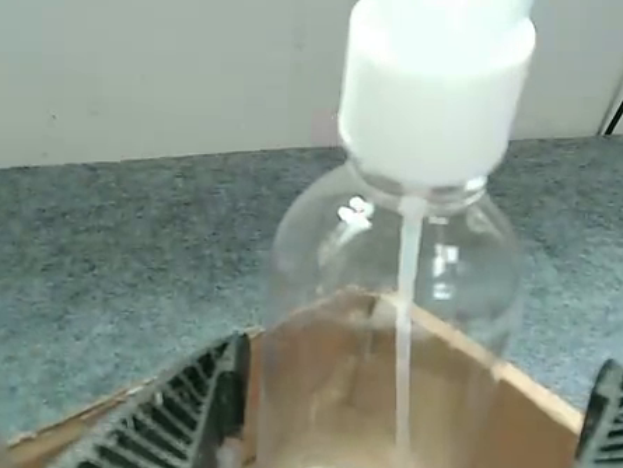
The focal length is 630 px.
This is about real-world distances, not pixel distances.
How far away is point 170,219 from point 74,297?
2.34 inches

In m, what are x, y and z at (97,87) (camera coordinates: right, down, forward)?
(-0.095, -0.065, 0.280)

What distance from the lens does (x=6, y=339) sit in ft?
0.650

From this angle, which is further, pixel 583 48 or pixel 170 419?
pixel 583 48

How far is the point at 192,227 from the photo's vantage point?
26.1 centimetres

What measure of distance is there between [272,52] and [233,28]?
22mm

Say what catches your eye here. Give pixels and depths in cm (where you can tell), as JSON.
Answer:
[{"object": "cardboard box", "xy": [527, 435], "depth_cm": 14.5}, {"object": "clear bottle", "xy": [402, 287]}]

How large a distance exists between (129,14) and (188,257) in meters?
0.109

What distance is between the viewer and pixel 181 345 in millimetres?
204

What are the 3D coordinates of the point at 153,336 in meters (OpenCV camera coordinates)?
(-0.052, 0.034, 0.206)

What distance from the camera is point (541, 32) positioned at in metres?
0.340

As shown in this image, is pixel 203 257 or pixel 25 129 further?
pixel 25 129

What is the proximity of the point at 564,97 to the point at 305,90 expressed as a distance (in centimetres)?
16.0

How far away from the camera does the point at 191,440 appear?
97 mm

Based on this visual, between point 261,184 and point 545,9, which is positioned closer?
point 261,184

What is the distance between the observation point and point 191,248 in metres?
0.249

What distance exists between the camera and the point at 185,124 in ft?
0.996

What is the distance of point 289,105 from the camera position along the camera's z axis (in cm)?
31.6
